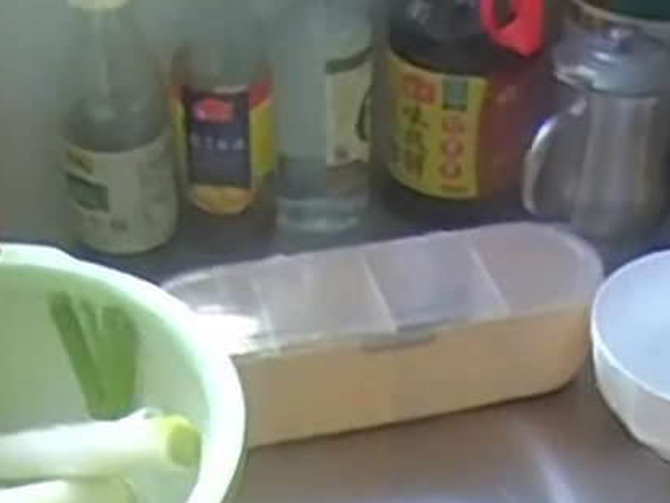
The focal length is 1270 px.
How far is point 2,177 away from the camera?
78.9 cm

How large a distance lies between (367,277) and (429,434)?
0.104 m

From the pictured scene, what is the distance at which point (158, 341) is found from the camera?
645mm

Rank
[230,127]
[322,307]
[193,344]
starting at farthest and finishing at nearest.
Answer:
1. [230,127]
2. [322,307]
3. [193,344]

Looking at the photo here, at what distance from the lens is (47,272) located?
67.0 centimetres

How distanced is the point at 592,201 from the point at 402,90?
0.148 m

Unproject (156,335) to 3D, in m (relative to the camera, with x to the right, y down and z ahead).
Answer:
(-0.090, 0.043, 0.646)

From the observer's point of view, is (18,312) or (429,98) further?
(429,98)

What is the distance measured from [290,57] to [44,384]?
0.876ft

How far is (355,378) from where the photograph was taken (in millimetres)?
686

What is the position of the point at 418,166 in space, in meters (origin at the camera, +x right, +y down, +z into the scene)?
(0.058, -0.058, 0.873)

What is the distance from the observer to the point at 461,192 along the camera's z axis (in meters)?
0.873

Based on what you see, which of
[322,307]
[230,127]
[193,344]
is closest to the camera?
[193,344]

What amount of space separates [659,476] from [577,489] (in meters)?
0.046

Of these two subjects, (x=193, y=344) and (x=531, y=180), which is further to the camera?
(x=531, y=180)

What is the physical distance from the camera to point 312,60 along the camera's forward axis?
810mm

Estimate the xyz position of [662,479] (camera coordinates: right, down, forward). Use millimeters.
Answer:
(182, 127, 693)

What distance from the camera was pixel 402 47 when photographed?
2.769 feet

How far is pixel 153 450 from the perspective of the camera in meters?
0.609

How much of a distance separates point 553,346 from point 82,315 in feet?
0.844

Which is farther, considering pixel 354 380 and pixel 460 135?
pixel 460 135

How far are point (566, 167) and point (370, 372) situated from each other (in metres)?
0.235

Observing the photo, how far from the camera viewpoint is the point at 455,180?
86.8cm
